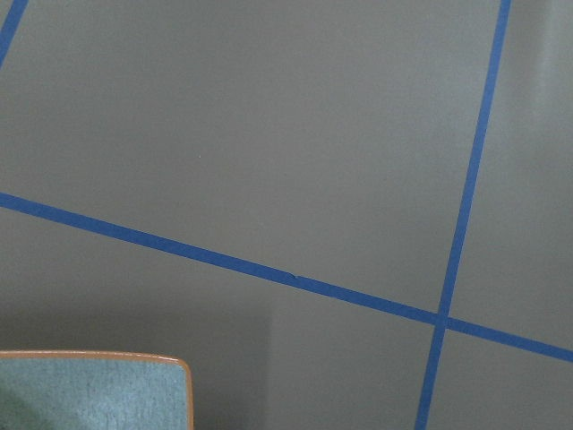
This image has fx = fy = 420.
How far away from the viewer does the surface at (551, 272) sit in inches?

approx. 15.0 inches

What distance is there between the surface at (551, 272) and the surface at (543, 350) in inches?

approx. 2.8 inches

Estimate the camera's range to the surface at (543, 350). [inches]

approx. 14.7 inches

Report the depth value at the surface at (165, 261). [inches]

approx. 12.8 inches

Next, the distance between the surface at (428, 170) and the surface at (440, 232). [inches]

approx. 2.2 inches

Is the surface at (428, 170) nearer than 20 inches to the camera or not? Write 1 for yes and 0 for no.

1

